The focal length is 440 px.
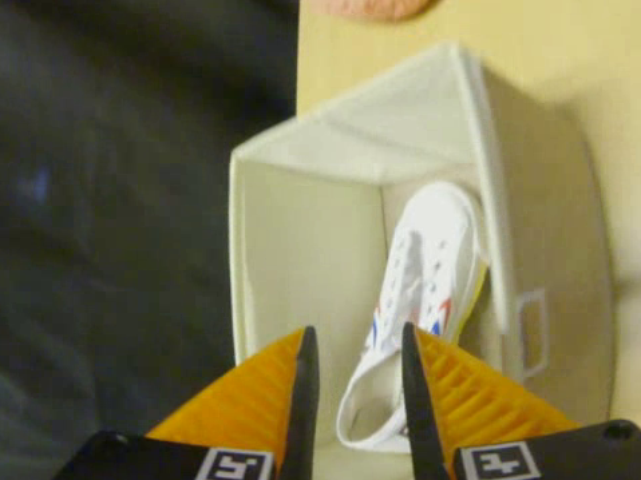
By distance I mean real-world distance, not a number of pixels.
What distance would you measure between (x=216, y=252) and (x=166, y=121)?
0.210m

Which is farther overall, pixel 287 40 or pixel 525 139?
pixel 287 40

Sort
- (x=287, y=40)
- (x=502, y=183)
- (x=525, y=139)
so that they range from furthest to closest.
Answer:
(x=287, y=40) > (x=525, y=139) > (x=502, y=183)

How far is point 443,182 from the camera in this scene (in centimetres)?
32.0

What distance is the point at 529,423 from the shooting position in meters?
0.091

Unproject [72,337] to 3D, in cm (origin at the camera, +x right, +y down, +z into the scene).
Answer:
(-29.9, 14.7, 46.3)

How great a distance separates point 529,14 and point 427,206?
0.676 feet

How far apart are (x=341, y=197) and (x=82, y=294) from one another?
13.86 inches

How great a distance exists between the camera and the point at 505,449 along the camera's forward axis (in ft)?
0.245

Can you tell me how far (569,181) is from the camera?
21.0 centimetres

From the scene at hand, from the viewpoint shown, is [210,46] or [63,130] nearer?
[63,130]

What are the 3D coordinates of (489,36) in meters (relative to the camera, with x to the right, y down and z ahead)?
(0.144, -0.196, 0.317)

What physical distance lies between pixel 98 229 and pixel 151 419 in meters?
0.292

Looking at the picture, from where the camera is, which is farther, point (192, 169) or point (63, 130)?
point (192, 169)

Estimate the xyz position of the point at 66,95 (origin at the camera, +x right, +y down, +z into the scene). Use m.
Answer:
(-0.324, -0.189, 0.455)

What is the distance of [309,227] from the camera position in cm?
32.1

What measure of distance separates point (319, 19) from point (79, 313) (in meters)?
0.521

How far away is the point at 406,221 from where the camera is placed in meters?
0.340

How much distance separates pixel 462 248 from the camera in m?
0.296

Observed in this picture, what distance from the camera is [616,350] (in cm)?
24.2

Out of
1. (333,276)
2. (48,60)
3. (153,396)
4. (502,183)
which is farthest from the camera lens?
(153,396)

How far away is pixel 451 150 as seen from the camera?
289 mm

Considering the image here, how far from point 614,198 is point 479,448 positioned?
0.817 ft
